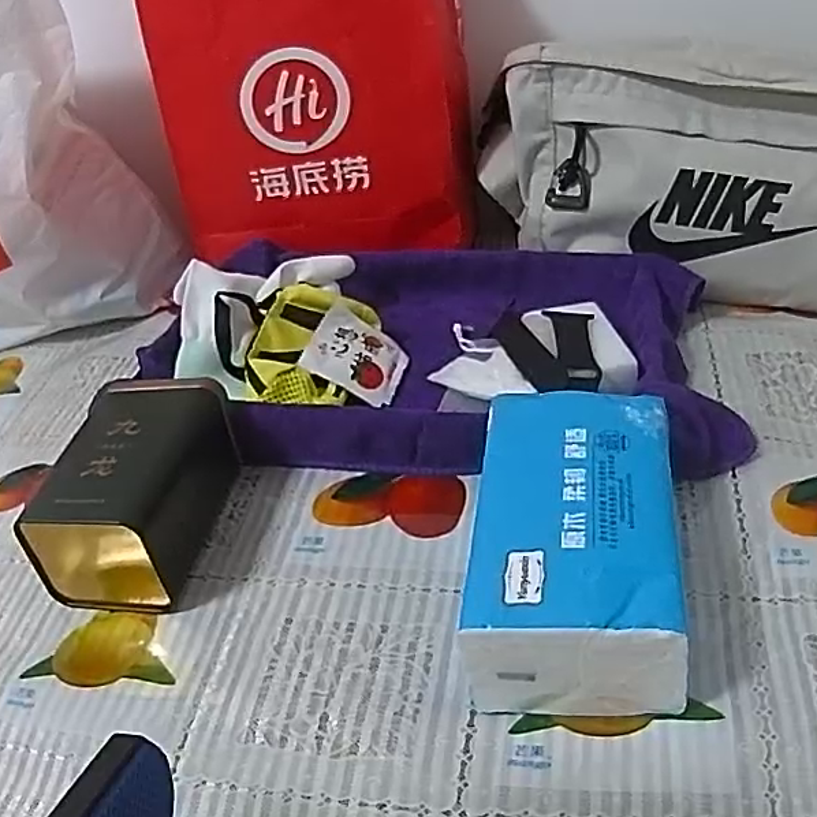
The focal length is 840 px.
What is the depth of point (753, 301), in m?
0.59
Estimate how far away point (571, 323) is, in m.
0.51
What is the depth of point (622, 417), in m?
0.40
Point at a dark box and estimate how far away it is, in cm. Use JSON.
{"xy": [116, 522], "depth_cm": 36.0}
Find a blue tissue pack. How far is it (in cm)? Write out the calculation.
Location: (571, 620)
Endpoints: (469, 553), (678, 553)
Size in pixels = 678 − 469 = 209 px
Real size ≈ 8.4 cm
Depth = focal length × real size / size in pixels = 840 × 8.4 / 209 = 33.8 cm
